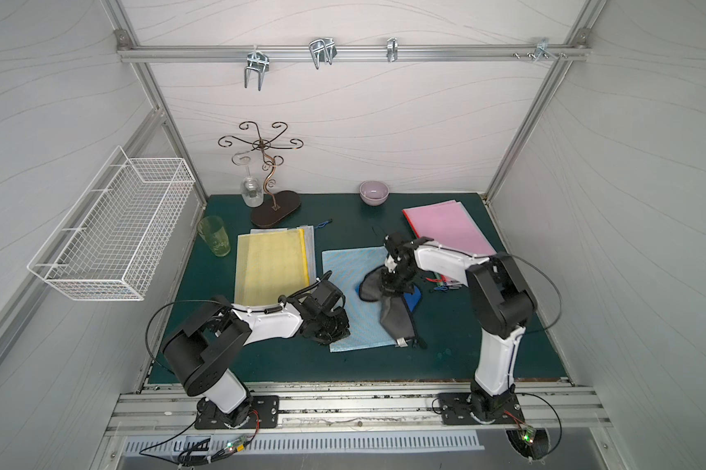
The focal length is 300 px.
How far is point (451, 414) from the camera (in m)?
0.744
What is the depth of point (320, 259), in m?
1.046
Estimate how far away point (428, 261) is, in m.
0.702
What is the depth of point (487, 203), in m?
1.272
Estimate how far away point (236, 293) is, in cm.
96.2
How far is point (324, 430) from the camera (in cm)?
73.0
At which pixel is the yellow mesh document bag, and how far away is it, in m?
(270, 266), 1.023 m
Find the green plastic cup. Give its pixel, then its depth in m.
(215, 234), 0.966 m
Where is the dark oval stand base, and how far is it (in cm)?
(275, 209), 118.2 cm
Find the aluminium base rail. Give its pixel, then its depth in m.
(315, 407), 0.763 m
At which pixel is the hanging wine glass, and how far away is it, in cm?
(253, 194), 95.3 cm
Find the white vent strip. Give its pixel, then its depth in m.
(420, 439), 0.716 m
